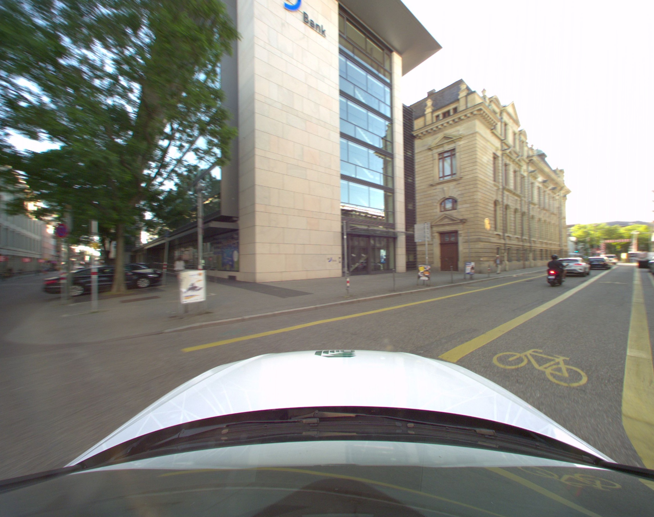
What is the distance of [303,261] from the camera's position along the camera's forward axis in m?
16.6

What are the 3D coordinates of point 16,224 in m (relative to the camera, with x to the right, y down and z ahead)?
(-56.02, -5.64, 43.44)

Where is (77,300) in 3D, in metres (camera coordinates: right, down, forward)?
(-11.08, 1.88, 10.67)

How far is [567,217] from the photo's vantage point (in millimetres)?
49562

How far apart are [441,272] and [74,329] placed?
23.5 metres

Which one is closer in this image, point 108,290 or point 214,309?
point 214,309

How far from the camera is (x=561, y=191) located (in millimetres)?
46959

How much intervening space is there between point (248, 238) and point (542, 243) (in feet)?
141

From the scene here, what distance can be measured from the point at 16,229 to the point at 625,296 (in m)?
75.5

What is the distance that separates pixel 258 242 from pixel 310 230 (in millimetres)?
3873

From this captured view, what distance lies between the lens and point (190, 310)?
7.29 metres

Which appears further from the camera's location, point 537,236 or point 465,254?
point 537,236

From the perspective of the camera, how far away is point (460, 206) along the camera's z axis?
23.7m

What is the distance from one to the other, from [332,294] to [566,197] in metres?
62.4

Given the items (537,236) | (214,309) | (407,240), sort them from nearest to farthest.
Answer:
(214,309) → (407,240) → (537,236)

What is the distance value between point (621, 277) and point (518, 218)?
52.9 feet

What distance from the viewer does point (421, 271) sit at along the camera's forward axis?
13712 mm

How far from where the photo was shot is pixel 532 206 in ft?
112

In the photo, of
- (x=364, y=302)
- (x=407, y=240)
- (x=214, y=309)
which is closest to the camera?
(x=214, y=309)

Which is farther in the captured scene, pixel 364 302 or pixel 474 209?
pixel 474 209

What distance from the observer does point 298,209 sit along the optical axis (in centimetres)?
1647

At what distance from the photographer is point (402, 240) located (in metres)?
23.7

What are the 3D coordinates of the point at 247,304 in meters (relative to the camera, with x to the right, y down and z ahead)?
(-2.77, 1.55, 8.07)
